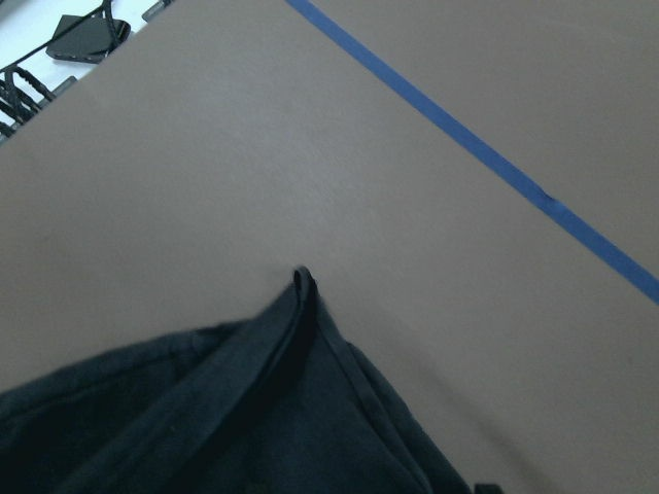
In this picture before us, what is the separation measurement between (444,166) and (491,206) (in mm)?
34

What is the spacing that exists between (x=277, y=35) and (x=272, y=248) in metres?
0.14

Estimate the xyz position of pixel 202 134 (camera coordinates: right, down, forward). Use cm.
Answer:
(-7.9, -6.8, 29.3)

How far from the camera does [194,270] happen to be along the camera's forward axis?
0.872 feet

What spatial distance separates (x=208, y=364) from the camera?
0.773 ft

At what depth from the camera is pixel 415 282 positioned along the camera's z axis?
247 mm

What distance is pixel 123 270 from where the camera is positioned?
10.71 inches

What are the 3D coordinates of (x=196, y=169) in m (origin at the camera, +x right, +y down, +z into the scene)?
(-0.081, -0.046, 0.286)

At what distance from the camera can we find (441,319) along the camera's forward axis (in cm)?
23.9

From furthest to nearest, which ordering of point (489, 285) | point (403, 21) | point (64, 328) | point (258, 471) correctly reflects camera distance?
point (403, 21)
point (64, 328)
point (489, 285)
point (258, 471)

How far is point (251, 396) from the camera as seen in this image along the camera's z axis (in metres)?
0.23

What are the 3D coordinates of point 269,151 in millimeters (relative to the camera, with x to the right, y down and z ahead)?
(-37, -56, 283)

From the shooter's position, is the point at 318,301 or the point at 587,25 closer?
the point at 318,301

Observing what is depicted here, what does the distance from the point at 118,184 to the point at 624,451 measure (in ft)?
0.98

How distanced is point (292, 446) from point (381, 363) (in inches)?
2.24

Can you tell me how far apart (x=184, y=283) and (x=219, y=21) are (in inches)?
7.06

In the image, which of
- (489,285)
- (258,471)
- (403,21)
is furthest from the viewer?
(403,21)

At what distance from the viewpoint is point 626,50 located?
270 millimetres

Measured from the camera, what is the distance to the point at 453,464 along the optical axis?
0.22 m

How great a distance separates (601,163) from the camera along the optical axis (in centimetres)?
25.2

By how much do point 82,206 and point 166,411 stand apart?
13.9cm

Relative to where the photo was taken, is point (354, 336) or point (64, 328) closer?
point (354, 336)

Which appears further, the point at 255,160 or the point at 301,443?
the point at 255,160
